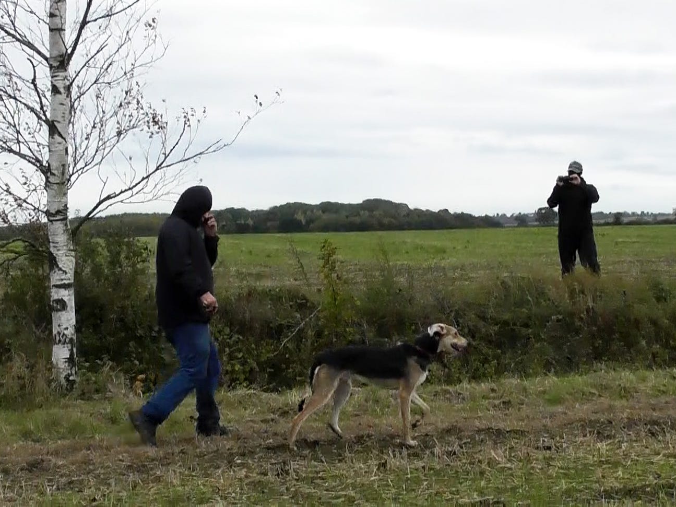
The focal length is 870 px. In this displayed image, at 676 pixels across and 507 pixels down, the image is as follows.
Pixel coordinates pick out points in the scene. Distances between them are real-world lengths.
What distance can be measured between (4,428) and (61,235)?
9.41 feet

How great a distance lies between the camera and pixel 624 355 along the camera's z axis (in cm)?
1428

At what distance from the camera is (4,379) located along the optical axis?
11.6 m

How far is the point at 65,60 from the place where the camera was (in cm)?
1141

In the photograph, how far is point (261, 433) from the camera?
8.83m

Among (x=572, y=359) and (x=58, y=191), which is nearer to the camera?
(x=58, y=191)

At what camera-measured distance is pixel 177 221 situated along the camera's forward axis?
325 inches

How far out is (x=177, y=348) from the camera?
8382 mm

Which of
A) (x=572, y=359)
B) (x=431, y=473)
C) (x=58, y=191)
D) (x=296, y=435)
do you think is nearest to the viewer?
(x=431, y=473)

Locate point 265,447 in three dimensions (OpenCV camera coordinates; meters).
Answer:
(-0.67, 1.78, 7.99)

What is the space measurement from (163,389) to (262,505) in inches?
99.6

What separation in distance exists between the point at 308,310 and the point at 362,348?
277 inches

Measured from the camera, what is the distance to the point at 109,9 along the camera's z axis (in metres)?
11.6

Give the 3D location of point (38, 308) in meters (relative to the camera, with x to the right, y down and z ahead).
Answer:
(-4.96, 0.91, 14.44)

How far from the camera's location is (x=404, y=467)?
276 inches

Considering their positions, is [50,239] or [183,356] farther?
[50,239]

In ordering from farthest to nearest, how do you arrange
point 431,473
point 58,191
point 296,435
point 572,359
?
1. point 572,359
2. point 58,191
3. point 296,435
4. point 431,473

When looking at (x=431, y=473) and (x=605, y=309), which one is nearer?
(x=431, y=473)

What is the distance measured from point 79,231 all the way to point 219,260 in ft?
12.5

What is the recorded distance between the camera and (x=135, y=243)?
15008 millimetres

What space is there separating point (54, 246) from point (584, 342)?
28.2 feet

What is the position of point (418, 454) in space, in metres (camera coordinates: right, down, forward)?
(0.70, 1.76, 7.59)

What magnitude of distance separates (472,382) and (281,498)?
7055mm
